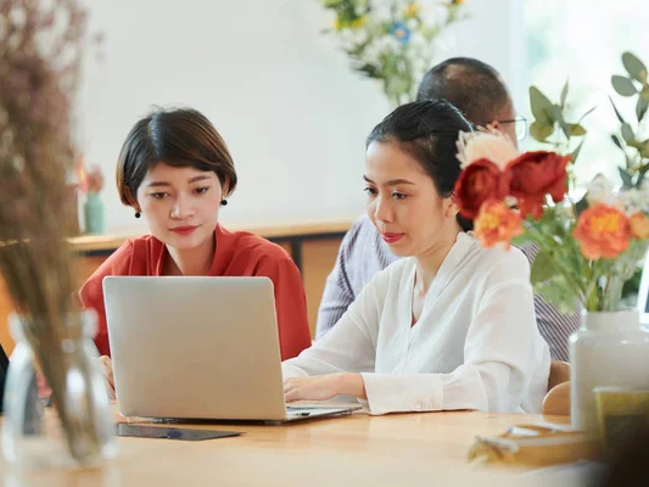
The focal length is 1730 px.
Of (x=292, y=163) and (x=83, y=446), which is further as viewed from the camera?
(x=292, y=163)

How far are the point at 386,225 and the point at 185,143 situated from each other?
2.24 ft

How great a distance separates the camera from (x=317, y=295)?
6879 millimetres

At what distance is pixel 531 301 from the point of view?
3.26m

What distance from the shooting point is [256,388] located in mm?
2907

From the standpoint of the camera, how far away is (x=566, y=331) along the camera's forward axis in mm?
4313

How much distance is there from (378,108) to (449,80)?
3283 mm

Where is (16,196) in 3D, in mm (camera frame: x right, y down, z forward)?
(-338, -51, 1900)

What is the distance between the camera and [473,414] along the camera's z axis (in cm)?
300

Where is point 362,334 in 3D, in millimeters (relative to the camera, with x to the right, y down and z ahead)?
(81, 195, 3727)

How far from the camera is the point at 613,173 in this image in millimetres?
8499

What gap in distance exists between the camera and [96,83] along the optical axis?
664 cm

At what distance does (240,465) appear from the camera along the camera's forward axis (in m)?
2.23

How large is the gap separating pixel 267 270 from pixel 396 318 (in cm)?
58

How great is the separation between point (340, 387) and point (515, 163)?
80cm

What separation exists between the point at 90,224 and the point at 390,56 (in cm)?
207

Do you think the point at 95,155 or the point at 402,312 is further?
the point at 95,155

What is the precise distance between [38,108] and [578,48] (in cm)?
697

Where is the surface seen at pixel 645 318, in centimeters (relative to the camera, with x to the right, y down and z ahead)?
(92, 21, 495)

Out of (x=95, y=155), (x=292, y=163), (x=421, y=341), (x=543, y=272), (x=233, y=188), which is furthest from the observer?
(x=292, y=163)

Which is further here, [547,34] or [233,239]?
[547,34]

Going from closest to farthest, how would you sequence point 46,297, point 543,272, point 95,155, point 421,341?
point 46,297 → point 543,272 → point 421,341 → point 95,155

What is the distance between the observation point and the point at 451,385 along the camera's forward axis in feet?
10.2
